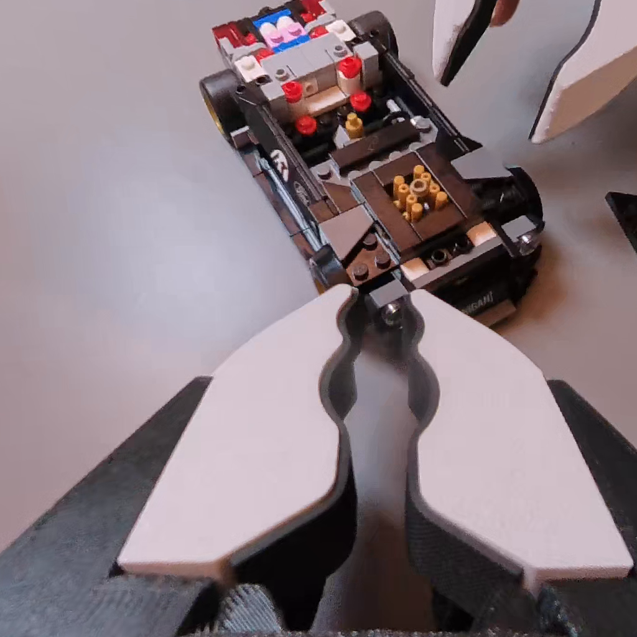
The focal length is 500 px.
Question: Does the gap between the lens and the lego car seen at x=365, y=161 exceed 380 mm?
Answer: no

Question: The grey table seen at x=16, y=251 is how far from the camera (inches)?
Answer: About 8.2 in from the camera.

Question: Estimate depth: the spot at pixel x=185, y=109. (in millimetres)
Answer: Its depth is about 229 mm.

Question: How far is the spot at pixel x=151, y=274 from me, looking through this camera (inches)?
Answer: Around 7.7 in.

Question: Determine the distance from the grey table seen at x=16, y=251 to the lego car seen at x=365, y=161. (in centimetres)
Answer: Approximately 13.6 cm.

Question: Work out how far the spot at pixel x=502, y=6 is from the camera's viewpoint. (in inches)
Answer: Maybe 7.3 in.

